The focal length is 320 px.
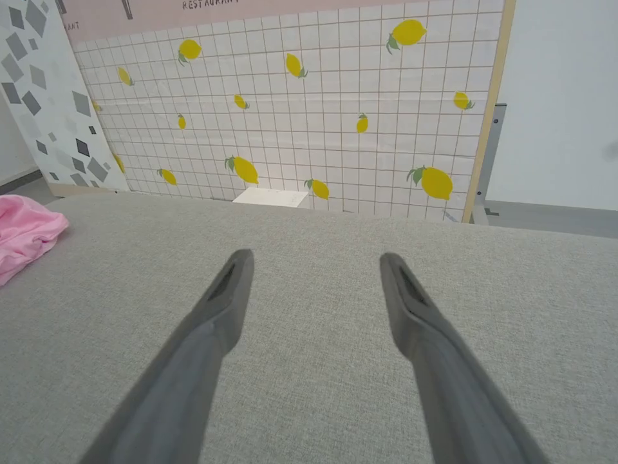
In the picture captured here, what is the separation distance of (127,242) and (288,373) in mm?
290

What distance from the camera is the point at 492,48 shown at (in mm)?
651

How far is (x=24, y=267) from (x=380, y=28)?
2.554 feet

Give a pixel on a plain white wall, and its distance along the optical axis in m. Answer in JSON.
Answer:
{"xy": [602, 97], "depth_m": 0.767}

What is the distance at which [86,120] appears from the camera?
1147mm

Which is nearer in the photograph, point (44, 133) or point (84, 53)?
point (84, 53)

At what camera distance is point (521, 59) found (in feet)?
2.57

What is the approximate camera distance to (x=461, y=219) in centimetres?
86.1

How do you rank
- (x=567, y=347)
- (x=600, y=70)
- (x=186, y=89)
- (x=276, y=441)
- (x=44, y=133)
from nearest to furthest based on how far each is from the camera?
(x=276, y=441)
(x=567, y=347)
(x=600, y=70)
(x=186, y=89)
(x=44, y=133)

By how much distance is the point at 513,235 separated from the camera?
37.4cm

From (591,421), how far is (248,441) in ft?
0.69

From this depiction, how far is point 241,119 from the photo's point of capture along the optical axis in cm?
93.6

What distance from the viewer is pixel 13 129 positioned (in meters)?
1.62

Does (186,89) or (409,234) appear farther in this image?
(186,89)

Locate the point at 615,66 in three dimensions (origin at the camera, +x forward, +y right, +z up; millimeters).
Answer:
(727, 726, 393)

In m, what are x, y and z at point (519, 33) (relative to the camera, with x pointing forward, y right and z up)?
(0.757, 0.512, 0.482)

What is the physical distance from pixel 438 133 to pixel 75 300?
78.0cm

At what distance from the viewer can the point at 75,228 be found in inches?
17.79
